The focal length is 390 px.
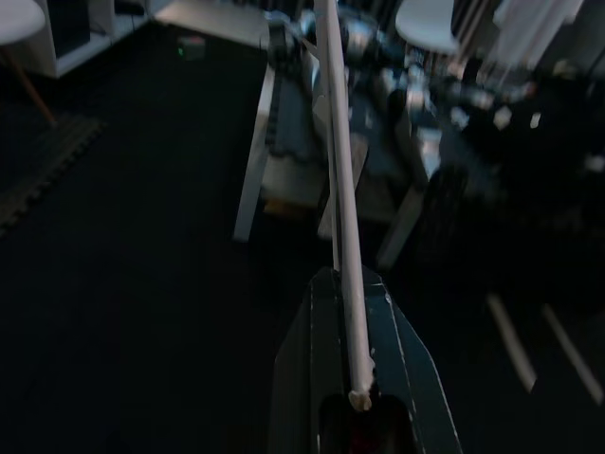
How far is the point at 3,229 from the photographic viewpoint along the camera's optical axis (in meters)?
1.01

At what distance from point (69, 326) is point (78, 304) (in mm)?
56

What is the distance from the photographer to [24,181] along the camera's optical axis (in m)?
1.16

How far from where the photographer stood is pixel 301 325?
7.9 centimetres

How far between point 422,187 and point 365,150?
0.17 meters

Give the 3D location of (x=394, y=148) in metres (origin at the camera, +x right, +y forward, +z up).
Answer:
(0.246, 1.028, 0.209)

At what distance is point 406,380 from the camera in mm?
66

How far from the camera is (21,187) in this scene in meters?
1.14

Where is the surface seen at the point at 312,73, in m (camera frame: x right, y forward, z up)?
(0.030, 1.139, 0.452)

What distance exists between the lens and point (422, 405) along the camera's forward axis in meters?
0.06

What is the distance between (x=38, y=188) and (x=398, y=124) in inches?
42.10

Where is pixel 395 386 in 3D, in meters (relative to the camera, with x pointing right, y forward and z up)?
(0.016, 0.065, -0.027)

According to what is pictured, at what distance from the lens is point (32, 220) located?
104.8 centimetres

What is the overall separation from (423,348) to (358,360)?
1.4 centimetres

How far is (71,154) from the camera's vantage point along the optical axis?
4.295ft

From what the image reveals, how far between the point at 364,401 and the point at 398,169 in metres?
0.95

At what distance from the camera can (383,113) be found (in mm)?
1138
